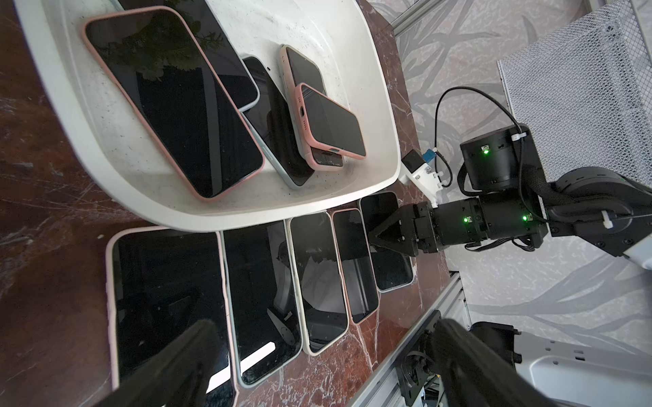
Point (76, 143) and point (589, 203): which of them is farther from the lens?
point (589, 203)
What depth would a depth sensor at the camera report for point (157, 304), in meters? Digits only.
0.167
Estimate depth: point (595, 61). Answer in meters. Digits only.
0.452
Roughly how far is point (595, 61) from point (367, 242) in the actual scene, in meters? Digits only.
0.575
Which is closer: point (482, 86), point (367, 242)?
point (367, 242)
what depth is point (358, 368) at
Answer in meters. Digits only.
0.315
